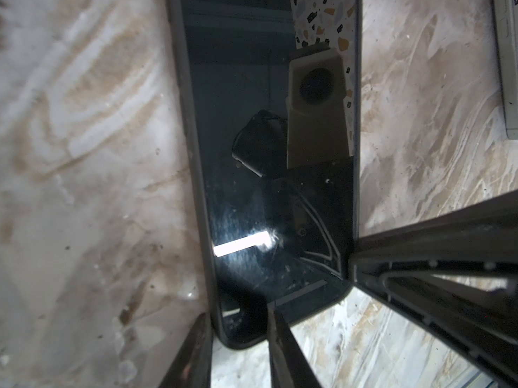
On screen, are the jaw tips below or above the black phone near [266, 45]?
The jaw tips appear below the black phone near [266, 45] in the photo.

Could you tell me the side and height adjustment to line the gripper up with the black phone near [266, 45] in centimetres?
Getting the TCP in line with the black phone takes 1.1cm right and 9.4cm up.

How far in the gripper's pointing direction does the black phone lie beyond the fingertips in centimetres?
In the gripper's forward direction, the gap from the tips to the black phone measures 4.0cm.

